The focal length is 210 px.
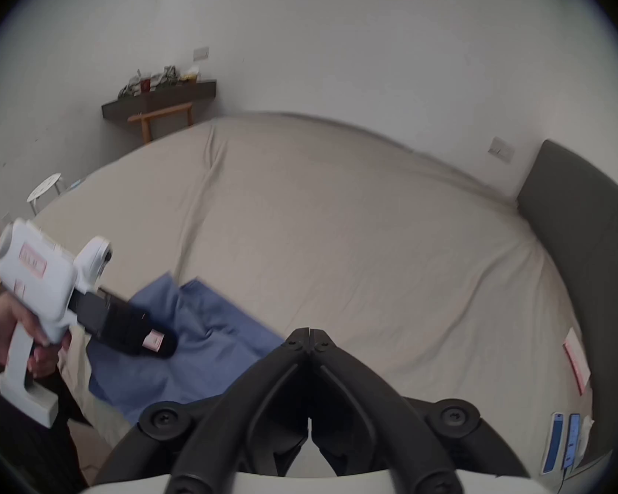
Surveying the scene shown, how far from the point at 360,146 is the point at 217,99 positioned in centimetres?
123.3

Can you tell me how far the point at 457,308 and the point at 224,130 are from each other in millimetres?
1109

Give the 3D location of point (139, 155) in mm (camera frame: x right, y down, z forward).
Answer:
(-713, -384, 641)

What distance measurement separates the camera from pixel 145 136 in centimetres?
86.1

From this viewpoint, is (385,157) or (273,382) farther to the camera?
(385,157)

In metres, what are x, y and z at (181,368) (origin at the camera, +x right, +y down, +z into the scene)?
(-0.149, 0.144, 0.192)

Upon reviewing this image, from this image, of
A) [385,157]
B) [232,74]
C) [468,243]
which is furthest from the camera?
[232,74]

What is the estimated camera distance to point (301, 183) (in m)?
0.550

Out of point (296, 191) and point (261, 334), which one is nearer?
point (261, 334)

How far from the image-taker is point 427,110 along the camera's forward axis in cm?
90.5

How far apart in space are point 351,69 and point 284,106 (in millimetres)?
503

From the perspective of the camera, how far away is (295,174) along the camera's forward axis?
58.5 cm

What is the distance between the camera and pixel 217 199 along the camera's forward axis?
0.454 meters

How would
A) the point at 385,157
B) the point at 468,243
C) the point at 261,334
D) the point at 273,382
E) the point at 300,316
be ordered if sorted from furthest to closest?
the point at 385,157
the point at 468,243
the point at 300,316
the point at 261,334
the point at 273,382

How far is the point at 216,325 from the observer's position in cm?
24.8

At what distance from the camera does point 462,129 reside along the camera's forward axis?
2.884 ft

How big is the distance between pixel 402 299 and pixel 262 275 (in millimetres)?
236

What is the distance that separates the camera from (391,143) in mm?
1087

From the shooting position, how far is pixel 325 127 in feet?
3.528

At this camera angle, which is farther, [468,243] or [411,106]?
[411,106]

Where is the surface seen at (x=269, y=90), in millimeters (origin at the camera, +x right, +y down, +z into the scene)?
(-265, -1050, 1144)

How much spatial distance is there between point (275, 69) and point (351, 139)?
0.740 m

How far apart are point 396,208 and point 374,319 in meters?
0.348
